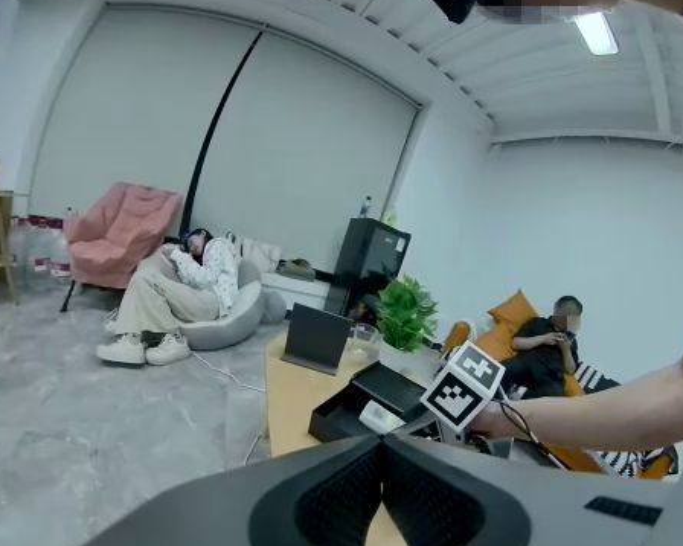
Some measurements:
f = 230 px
Prompt: If you stretched a string from point (279, 388) straight to point (328, 328), how long would it be?
Response: about 0.6 ft

Prompt: If you stretched a string from point (261, 195) straight to point (368, 346), how long would it be?
Response: about 5.9 ft

Prompt: If you stretched a string from point (256, 179) straight to point (523, 308), how long would it be?
Response: about 8.2 ft

Prompt: Where along the depth axis is point (279, 388), counting from the camera?
Response: about 1.5 ft

Prompt: Where along the depth axis is point (523, 308), counting from the camera?
Response: about 5.1 ft

Prompt: Looking at this photo, what's the depth of point (328, 328)?
Response: about 1.9 ft

